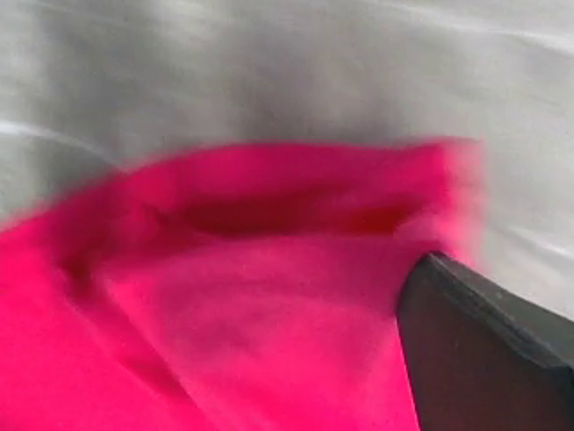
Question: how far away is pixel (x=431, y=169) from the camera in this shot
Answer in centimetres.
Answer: Looking through the camera, pixel (x=431, y=169) is about 21.7 centimetres away.

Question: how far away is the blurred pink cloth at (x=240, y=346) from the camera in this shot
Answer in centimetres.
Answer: Looking through the camera, the blurred pink cloth at (x=240, y=346) is about 22.7 centimetres away.

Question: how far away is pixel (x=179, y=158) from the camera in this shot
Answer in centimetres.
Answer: Looking through the camera, pixel (x=179, y=158) is about 20.4 centimetres away.

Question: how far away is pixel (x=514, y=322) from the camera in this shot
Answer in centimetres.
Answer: Looking through the camera, pixel (x=514, y=322) is about 10.0 centimetres away.

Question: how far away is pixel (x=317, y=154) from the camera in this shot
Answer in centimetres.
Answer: Looking through the camera, pixel (x=317, y=154) is about 21.1 centimetres away.

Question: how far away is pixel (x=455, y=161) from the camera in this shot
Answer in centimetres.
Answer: Looking through the camera, pixel (x=455, y=161) is about 22.0 centimetres away.

